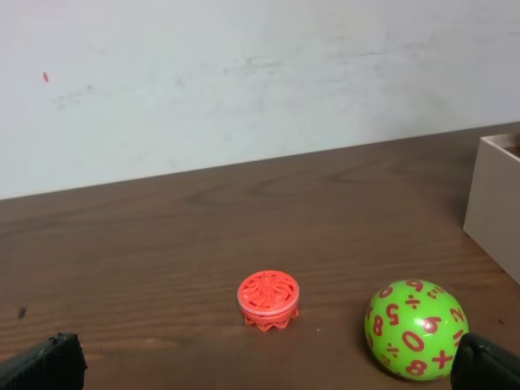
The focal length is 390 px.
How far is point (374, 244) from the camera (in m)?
0.402
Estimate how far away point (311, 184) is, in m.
0.527
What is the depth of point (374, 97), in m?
0.582
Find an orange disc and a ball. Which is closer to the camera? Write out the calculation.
Orange disc: pixel (267, 293), depth ≈ 32.1 cm
Ball: pixel (417, 324), depth ≈ 23.4 cm
Comparison: 23.4 < 32.1
Answer: ball
